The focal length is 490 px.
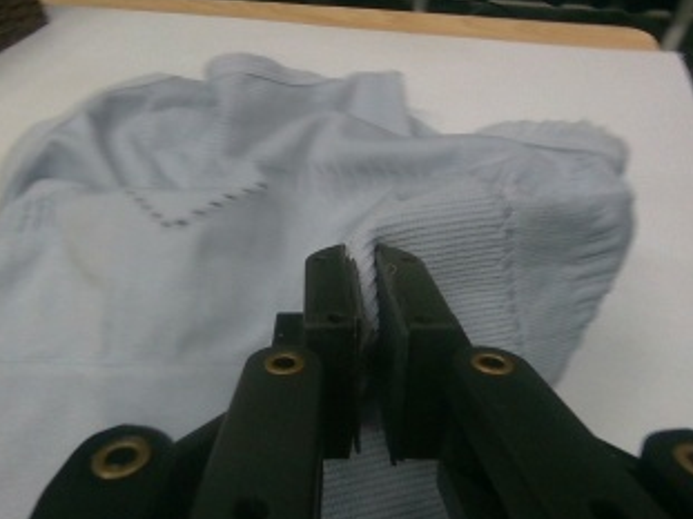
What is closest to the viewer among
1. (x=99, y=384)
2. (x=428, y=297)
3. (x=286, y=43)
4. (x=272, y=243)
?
(x=428, y=297)

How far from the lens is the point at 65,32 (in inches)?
17.34

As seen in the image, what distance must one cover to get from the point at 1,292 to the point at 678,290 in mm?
295

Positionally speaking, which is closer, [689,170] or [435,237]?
[435,237]

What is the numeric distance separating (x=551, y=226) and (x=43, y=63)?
17.54 inches

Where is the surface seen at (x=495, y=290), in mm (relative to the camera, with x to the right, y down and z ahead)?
(39, 8, 130)

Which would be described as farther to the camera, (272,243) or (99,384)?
(272,243)

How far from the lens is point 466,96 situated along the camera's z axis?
34.5 cm

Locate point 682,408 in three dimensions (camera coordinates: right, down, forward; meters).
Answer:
(0.126, 0.056, 0.190)

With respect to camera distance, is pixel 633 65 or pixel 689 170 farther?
pixel 633 65

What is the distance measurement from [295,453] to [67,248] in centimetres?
18.1

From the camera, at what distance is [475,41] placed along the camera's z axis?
1.327 ft

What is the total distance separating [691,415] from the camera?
0.188 metres

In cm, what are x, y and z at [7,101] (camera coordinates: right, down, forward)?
(-26.4, -12.3, 35.6)

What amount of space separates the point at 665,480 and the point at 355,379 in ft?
0.136

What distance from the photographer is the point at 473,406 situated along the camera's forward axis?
0.211 ft

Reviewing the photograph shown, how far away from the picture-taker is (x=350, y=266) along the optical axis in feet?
0.335

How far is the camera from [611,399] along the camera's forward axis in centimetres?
19.3

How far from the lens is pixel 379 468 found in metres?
0.095

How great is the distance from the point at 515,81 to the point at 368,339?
32.3 cm

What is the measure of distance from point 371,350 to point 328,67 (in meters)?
0.330

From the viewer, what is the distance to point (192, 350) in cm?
16.7

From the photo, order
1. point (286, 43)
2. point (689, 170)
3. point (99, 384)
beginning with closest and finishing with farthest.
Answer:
point (99, 384)
point (689, 170)
point (286, 43)
